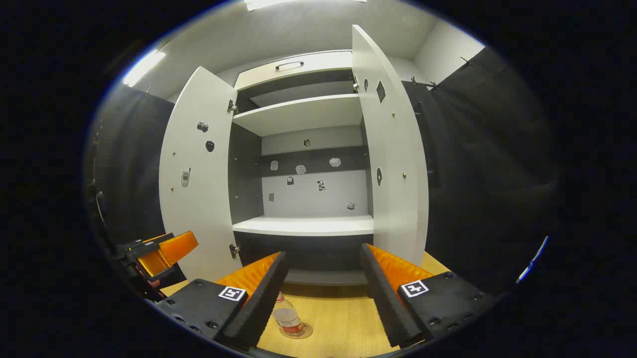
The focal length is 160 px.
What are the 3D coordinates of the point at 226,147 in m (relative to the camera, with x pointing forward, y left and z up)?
(0.466, 0.319, 0.136)

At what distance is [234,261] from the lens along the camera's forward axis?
459 millimetres

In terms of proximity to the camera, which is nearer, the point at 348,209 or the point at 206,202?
the point at 206,202

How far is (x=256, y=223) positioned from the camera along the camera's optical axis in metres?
0.571

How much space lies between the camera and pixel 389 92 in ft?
0.636

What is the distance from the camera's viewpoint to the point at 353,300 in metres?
0.481

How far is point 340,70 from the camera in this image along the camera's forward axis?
0.425 metres

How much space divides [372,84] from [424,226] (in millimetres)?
319

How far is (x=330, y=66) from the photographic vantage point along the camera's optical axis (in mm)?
403

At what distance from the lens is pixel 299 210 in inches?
29.53

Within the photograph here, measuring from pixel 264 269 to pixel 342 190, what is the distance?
0.637 m

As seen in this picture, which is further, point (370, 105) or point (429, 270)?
point (429, 270)

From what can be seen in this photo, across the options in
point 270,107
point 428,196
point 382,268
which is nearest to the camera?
point 382,268

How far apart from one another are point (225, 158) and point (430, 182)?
3.368 ft

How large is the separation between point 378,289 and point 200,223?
462mm

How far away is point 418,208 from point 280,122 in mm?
587

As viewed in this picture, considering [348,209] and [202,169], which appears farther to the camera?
[348,209]

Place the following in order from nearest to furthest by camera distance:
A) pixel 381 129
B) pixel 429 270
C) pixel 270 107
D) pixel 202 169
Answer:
pixel 381 129 < pixel 202 169 < pixel 270 107 < pixel 429 270

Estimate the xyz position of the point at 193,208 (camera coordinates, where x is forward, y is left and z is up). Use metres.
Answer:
(0.323, 0.338, -0.076)

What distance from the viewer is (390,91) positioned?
0.189 metres

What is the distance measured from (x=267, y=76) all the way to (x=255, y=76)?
2.61 inches

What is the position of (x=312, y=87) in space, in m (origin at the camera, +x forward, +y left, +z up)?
(0.539, 0.030, 0.442)

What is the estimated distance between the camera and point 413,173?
17.1 centimetres
